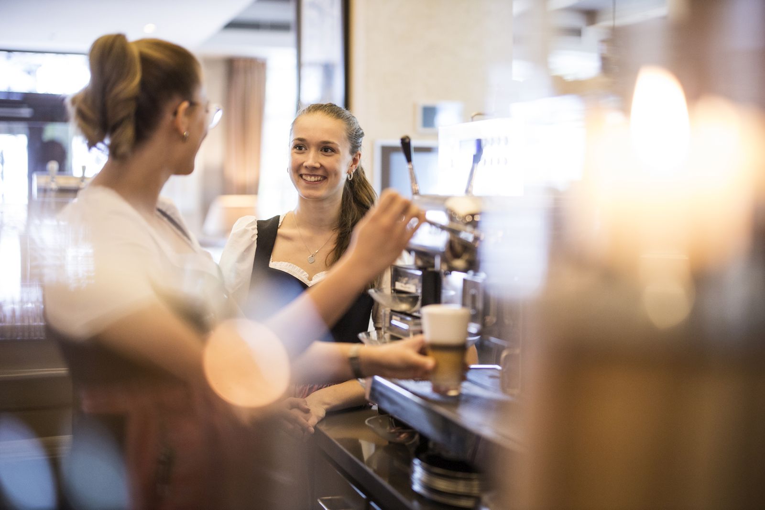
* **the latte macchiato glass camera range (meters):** 1.83
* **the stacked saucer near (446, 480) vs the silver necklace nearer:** stacked saucer
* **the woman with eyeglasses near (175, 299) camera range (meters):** 1.82
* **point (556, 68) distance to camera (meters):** 1.73
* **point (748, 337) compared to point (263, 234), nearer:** point (748, 337)
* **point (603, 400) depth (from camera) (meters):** 1.56
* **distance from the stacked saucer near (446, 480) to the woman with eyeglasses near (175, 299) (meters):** 0.53
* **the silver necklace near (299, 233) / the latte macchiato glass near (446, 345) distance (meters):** 1.08
